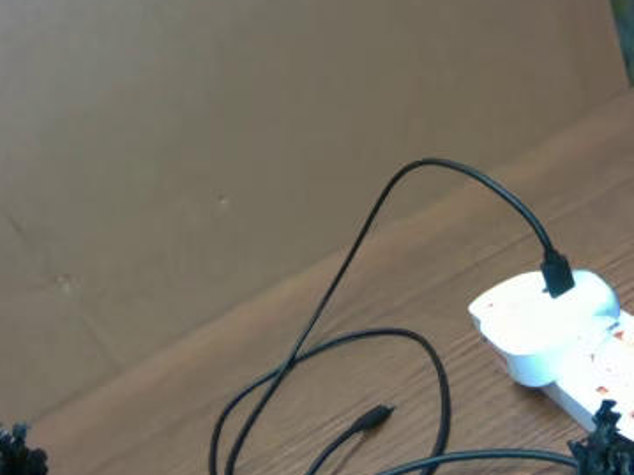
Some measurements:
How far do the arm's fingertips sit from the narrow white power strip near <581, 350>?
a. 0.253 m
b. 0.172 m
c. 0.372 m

a

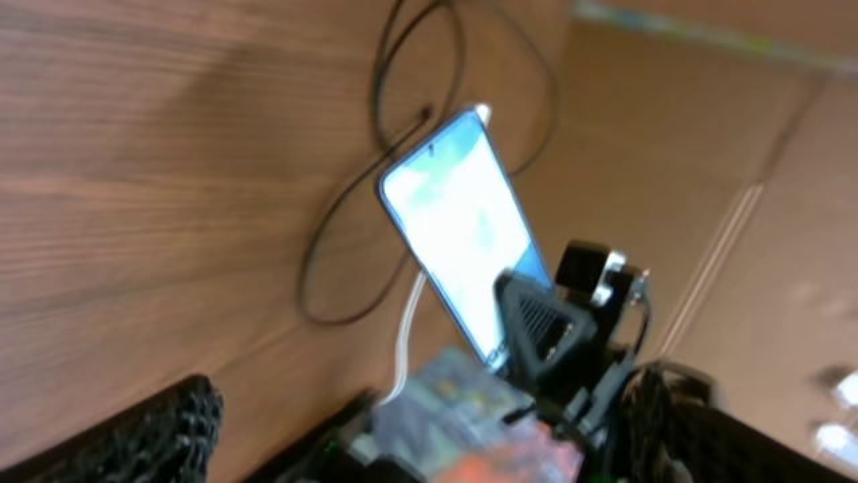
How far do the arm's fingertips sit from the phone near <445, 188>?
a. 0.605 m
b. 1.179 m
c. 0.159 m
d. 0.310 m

c

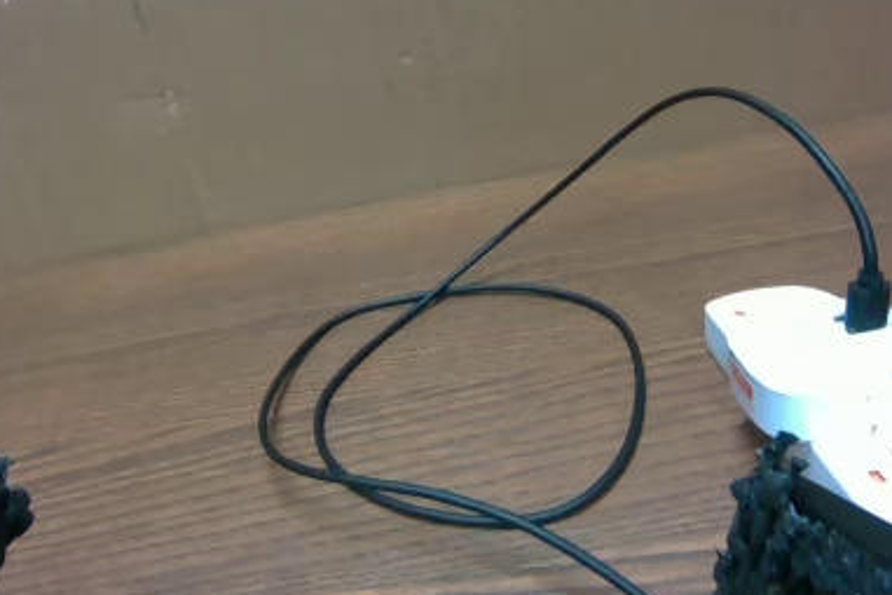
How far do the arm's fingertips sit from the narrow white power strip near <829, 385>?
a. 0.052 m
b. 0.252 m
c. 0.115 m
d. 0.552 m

b

